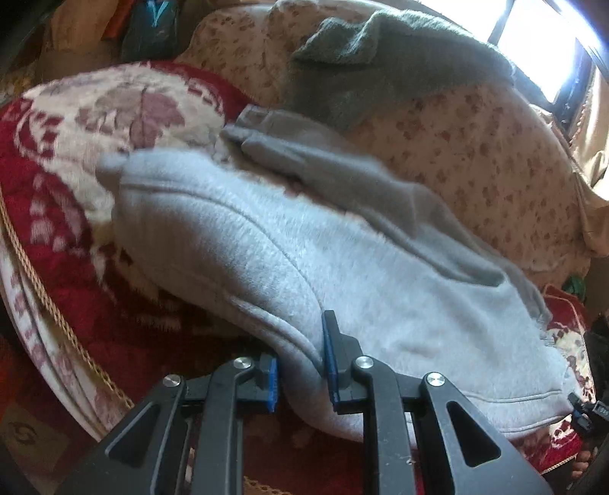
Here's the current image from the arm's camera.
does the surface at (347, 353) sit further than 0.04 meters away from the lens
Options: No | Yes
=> Yes
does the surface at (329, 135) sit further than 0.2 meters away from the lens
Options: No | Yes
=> Yes
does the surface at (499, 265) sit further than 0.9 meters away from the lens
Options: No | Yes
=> No
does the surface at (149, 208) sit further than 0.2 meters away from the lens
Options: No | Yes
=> No
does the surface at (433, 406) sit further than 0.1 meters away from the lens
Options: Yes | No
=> No
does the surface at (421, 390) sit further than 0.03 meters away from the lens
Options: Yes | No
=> Yes
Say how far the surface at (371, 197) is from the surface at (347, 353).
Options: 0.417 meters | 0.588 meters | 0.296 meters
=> 0.296 meters
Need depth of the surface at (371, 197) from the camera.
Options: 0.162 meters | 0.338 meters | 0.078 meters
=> 0.338 meters
